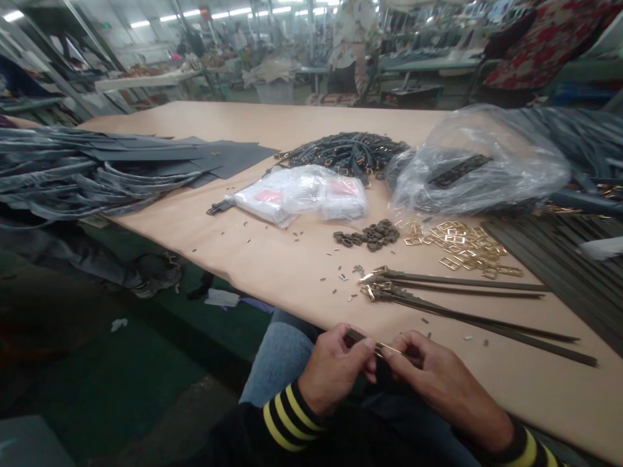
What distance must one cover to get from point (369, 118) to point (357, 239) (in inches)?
56.80

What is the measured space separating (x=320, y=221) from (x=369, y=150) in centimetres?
32.7

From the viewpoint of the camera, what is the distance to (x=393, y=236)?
415mm

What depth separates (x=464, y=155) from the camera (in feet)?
1.64

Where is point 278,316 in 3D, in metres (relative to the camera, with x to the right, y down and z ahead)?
(-0.062, 0.202, 0.369)

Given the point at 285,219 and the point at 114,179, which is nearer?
the point at 285,219

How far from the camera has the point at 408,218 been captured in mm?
449

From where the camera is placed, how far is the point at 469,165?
19.65 inches

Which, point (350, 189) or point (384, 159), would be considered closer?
point (350, 189)

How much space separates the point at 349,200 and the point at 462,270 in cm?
26.2

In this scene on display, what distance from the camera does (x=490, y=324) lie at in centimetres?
29.7

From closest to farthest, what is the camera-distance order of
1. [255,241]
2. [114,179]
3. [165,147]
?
[255,241] < [114,179] < [165,147]

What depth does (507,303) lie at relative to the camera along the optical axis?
0.32m

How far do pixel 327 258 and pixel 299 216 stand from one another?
14.9cm

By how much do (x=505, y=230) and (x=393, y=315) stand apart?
0.32 metres

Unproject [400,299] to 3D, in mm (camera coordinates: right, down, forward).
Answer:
(134, 132, 318)

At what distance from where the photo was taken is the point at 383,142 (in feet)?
2.11

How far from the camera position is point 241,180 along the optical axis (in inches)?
25.13

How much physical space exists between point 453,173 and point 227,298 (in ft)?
3.81

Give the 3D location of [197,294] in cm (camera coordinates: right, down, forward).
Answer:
(-67.1, 47.5, 115.7)

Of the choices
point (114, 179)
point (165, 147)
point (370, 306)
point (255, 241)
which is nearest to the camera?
point (370, 306)

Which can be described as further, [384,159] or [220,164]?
[220,164]

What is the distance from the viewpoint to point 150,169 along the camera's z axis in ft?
2.02
